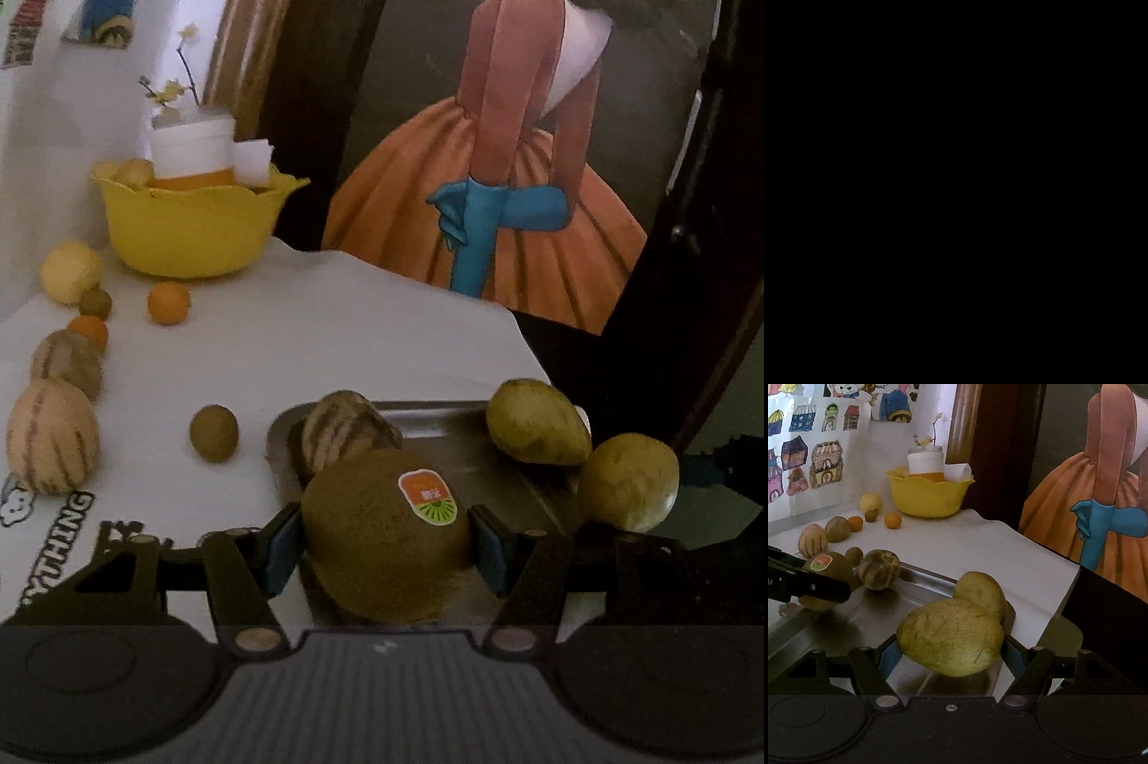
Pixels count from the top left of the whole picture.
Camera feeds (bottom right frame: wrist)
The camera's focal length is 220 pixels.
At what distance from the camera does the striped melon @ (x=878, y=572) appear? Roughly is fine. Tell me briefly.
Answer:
From the lens, the striped melon @ (x=878, y=572) is about 9 inches away.
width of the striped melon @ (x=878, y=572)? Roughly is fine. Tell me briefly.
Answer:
In reality, the striped melon @ (x=878, y=572) is 2 inches wide.
